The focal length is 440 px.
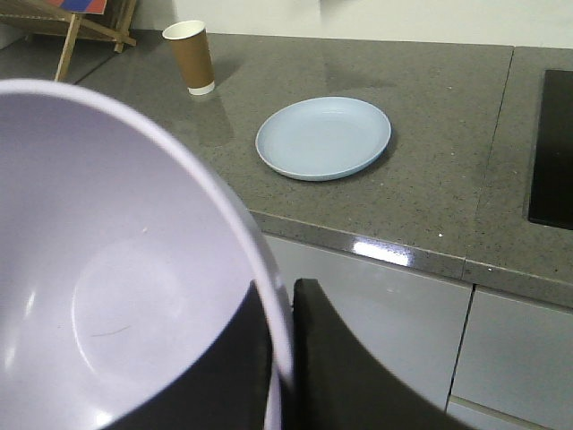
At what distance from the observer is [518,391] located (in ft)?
2.27

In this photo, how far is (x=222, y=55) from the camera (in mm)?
1104

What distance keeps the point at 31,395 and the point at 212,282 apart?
0.236ft

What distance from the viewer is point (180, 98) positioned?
0.97 metres

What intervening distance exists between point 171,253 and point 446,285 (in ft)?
1.72

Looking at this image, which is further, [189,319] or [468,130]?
[468,130]

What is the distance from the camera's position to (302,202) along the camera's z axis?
66.4cm

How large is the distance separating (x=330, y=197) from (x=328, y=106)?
227 mm

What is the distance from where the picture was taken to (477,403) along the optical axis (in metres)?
0.78

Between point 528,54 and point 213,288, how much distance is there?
3.121ft

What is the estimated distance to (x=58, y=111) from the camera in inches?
4.71

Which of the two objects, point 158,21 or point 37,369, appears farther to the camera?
point 158,21

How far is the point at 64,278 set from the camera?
16.1 centimetres

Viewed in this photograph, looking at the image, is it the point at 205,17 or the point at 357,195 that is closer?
the point at 357,195

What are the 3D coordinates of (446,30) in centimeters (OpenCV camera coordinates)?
(35.0, -36.7, 96.1)

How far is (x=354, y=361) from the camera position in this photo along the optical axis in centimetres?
7.8

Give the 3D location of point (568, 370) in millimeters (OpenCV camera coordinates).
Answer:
(389, 233, 609)

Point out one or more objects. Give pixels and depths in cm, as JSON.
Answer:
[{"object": "plate", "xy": [322, 138], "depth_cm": 76.6}, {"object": "lilac bowl", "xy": [108, 270], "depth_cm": 16.0}]
